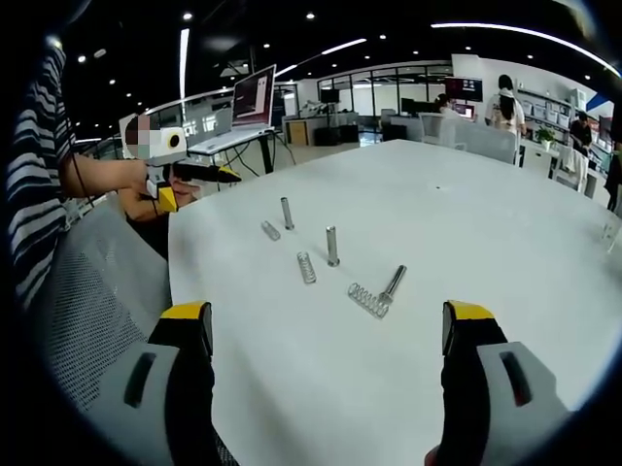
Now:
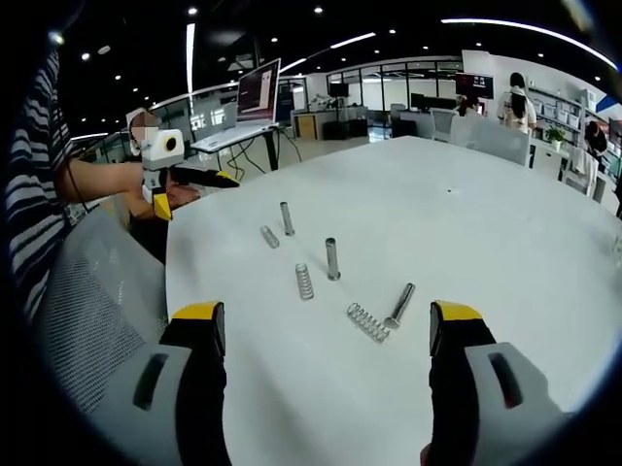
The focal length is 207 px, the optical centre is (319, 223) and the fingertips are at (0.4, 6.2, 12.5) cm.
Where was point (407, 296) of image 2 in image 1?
[399, 275]
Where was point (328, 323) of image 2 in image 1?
[329, 304]
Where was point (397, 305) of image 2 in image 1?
[390, 283]
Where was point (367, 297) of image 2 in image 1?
[365, 279]
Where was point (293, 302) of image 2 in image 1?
[295, 287]
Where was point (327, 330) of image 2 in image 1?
[330, 309]
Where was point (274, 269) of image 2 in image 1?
[276, 259]
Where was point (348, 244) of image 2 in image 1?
[345, 235]
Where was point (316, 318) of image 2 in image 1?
[318, 300]
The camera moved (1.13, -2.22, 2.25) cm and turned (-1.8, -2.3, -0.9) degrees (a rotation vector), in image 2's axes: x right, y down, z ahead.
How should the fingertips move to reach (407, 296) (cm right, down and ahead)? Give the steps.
Match in image 1: (399, 275)
Lens distortion: too large to triangulate
Estimated depth ≈ 21.0 cm
Right of the camera ≈ 10.0 cm
Down from the camera ≈ 8.4 cm
From the fingertips = (right, down, depth) - fingertips = (10.0, 8.4, 21.0) - (0.4, 6.2, 12.5) = (9.6, 2.2, 8.5) cm
Between the fingers? no
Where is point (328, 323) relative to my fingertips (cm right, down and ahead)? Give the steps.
Match in image 1: (329, 304)
Lens distortion: too large to triangulate
Estimated depth ≈ 20.1 cm
Right of the camera ≈ 1.0 cm
Down from the camera ≈ 10.7 cm
From the fingertips = (right, down, depth) - fingertips = (1.0, 10.7, 20.1) - (0.4, 6.2, 12.5) = (0.6, 4.5, 7.6) cm
Between the fingers? no
